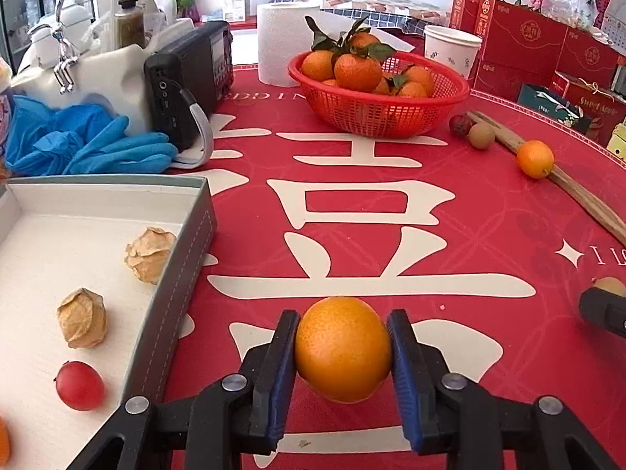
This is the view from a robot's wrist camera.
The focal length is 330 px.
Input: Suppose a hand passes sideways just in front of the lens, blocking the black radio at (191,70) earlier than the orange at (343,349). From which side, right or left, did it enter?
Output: left
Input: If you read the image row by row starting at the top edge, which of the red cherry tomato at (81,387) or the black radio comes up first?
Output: the black radio
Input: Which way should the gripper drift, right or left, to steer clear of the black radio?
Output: right
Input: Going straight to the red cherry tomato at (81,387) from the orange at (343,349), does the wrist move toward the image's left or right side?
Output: left
